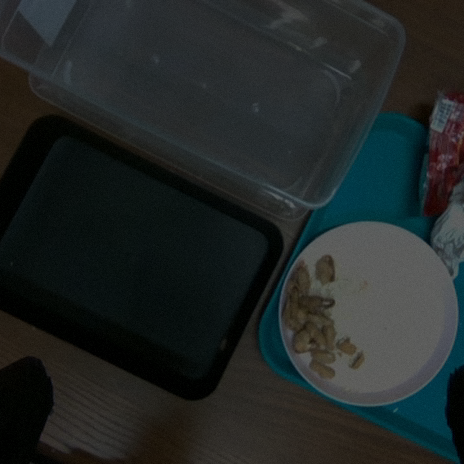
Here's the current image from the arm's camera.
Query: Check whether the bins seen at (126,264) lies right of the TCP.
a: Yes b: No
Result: b
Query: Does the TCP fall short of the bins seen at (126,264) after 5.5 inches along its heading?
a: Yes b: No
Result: a
